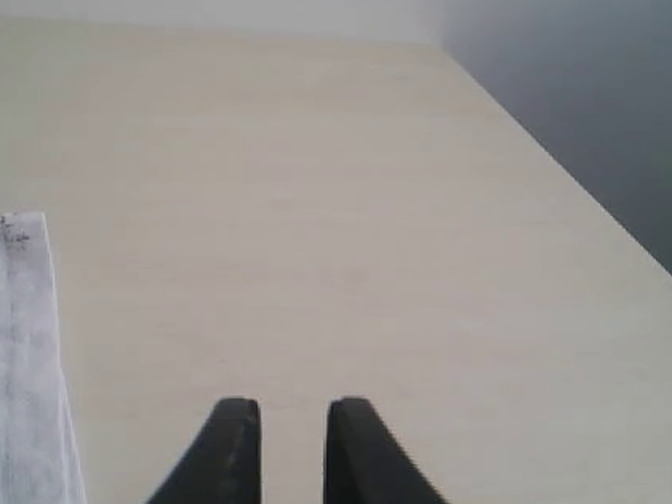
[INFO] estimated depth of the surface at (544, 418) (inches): 16
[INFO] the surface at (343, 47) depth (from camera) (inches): 28
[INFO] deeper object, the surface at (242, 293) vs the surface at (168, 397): surface at (242, 293)
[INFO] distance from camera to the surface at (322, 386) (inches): 15
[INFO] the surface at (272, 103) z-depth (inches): 24
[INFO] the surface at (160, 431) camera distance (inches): 13
